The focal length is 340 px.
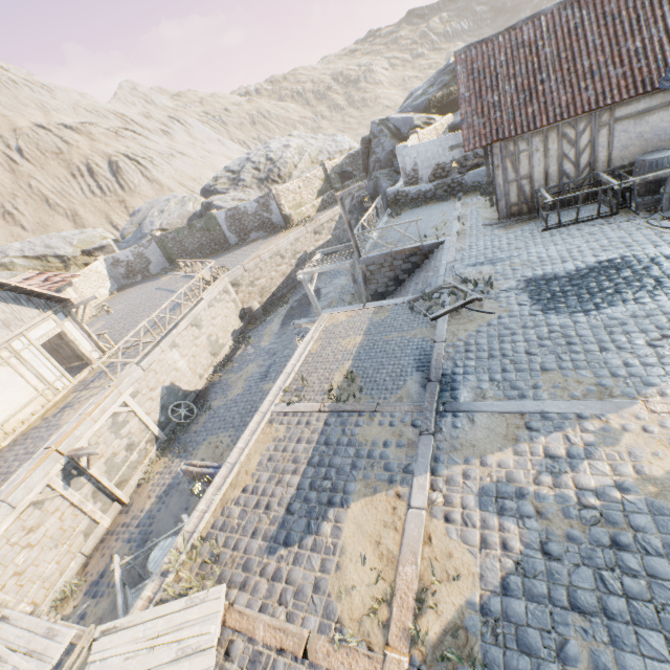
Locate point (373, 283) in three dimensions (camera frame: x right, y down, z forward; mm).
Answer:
(1857, -2519, 16281)

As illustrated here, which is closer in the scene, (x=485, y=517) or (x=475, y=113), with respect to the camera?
(x=485, y=517)

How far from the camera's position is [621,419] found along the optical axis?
5324 millimetres

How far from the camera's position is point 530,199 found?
1256cm

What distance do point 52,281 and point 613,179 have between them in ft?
105

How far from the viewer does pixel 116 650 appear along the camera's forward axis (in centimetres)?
490

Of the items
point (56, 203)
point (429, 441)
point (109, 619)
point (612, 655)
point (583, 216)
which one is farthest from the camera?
point (56, 203)

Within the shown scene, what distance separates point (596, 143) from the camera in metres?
11.0

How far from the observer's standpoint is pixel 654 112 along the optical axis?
1022 cm

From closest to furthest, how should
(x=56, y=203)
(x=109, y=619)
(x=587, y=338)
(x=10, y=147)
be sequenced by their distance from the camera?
1. (x=587, y=338)
2. (x=109, y=619)
3. (x=56, y=203)
4. (x=10, y=147)

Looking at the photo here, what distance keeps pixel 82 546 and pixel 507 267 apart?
16.4 meters

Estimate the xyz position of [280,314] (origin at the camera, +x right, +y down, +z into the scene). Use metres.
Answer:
(-3.62, -1.34, 22.05)

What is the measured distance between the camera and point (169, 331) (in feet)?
54.9

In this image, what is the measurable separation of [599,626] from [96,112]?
99.3m

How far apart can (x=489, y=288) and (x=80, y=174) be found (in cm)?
6578

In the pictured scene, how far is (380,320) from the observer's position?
412 inches

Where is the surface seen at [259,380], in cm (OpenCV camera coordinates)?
(-370, 222, 1631)

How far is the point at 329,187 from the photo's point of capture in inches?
1191

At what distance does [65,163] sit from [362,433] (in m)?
70.2

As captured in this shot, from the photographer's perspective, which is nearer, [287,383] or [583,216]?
[287,383]

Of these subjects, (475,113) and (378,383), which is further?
(475,113)

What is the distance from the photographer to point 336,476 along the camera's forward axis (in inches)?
248

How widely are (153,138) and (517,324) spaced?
8030 centimetres
